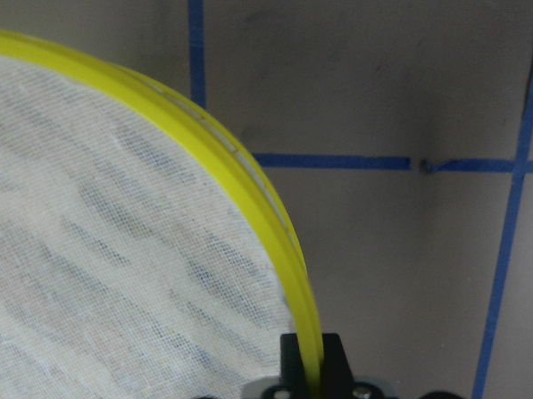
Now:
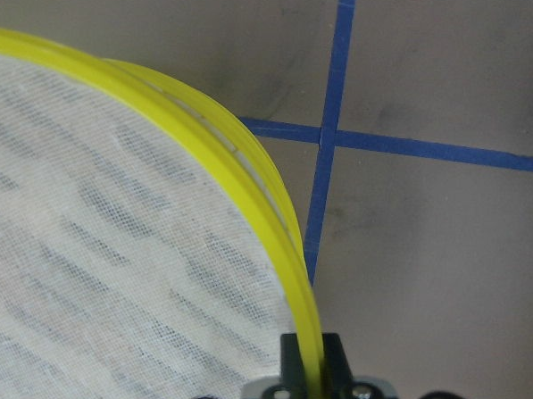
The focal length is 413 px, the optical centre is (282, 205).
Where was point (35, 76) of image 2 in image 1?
moved
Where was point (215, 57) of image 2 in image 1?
hidden
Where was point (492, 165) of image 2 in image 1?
[345, 167]
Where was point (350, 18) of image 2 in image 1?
[201, 55]
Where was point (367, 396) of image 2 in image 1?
on the gripper
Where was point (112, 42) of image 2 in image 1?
out of view
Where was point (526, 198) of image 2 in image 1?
[379, 192]
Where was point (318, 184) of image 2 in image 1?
hidden
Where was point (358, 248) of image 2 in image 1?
hidden
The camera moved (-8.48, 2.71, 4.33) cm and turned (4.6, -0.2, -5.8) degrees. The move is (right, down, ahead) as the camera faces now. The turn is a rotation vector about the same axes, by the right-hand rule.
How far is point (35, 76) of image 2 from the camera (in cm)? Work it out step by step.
Match in image 1: it moved, so can't triangulate
Estimated depth: about 13.8 cm
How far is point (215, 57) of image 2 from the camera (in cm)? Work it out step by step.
Match in image 1: hidden, so can't triangulate
Estimated depth: about 24.7 cm
